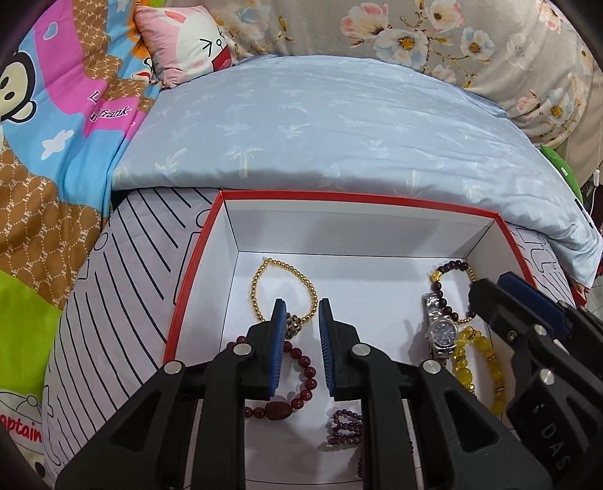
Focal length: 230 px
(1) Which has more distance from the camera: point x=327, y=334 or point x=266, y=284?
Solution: Point x=266, y=284.
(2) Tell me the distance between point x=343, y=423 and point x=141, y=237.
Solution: Roughly 24.1 cm.
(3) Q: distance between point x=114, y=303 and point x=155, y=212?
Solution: Roughly 11.3 cm.
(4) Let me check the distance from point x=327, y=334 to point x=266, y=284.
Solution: Roughly 9.2 cm.
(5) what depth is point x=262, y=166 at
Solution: Roughly 21.4 cm.
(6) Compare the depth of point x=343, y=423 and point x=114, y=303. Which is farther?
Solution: Point x=114, y=303.
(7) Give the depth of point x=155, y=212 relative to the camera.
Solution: Roughly 22.0 cm.
